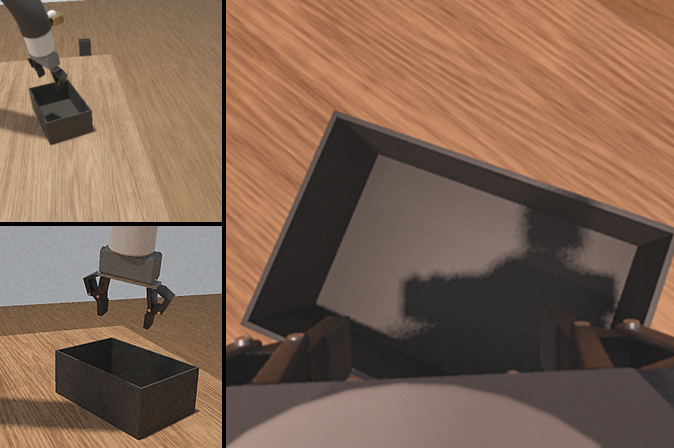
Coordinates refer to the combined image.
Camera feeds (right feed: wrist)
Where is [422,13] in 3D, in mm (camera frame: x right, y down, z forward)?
(-22, -171, 358)

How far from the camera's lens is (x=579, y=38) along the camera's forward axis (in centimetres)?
33.4

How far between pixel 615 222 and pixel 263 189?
267mm

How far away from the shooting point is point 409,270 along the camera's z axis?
32.8cm

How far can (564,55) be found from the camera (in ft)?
1.095

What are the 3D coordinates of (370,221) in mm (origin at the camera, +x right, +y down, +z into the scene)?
(-59, -2, 338)

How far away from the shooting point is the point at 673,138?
312mm

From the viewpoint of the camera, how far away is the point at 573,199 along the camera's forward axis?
0.240 m

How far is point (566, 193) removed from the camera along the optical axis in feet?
0.786

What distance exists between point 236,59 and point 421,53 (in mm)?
159

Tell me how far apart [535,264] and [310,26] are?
0.270m

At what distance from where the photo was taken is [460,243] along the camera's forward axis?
32.4cm

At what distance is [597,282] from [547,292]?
3.6cm

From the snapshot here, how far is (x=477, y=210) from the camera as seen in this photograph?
0.325m
